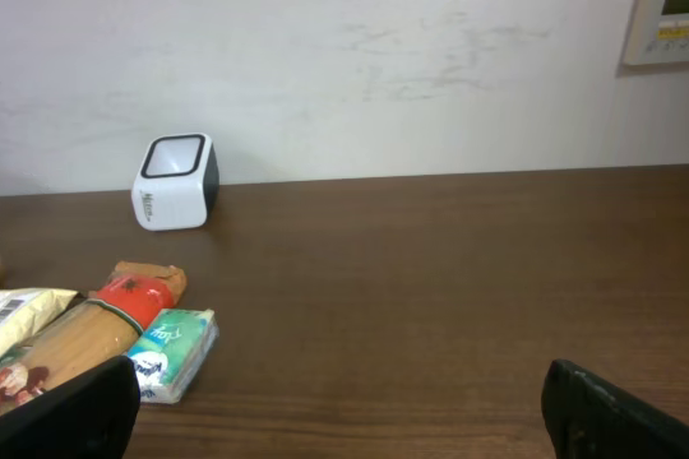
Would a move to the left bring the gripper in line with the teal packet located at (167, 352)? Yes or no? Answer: Yes
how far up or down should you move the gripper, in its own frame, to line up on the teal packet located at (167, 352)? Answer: 13.8 cm down.
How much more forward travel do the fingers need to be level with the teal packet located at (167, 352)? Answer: 16.5 cm.
